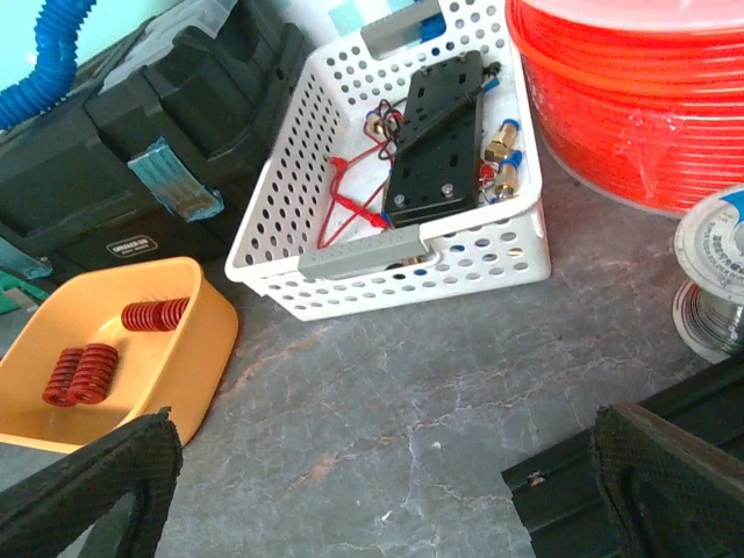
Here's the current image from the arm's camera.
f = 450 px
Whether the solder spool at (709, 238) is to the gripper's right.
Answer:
yes
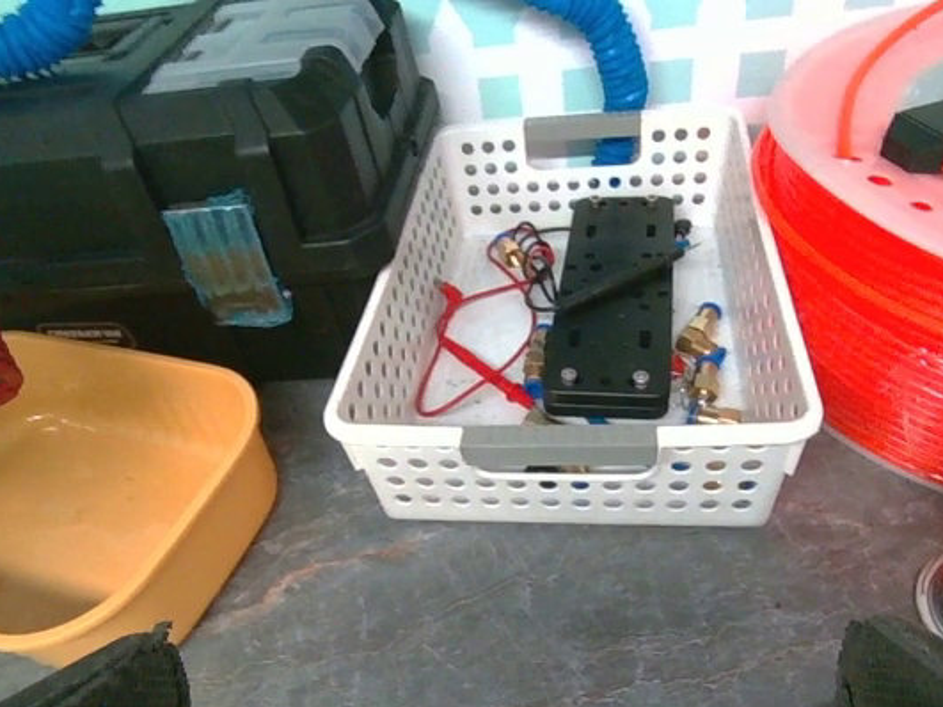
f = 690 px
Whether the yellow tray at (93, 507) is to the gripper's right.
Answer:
no
